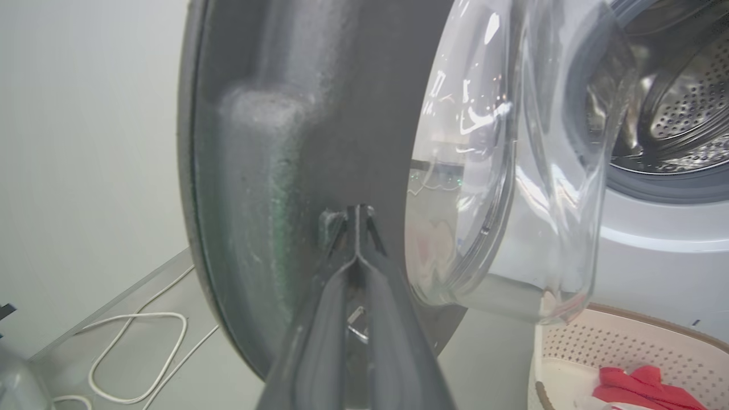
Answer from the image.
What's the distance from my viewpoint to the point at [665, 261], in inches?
17.9 inches

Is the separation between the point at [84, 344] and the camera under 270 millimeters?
No

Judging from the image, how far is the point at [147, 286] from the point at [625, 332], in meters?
1.020 meters

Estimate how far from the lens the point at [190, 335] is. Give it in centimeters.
57.5 centimeters

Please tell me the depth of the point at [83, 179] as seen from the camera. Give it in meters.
0.537 meters

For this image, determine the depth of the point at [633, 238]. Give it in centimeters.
46.7 centimeters

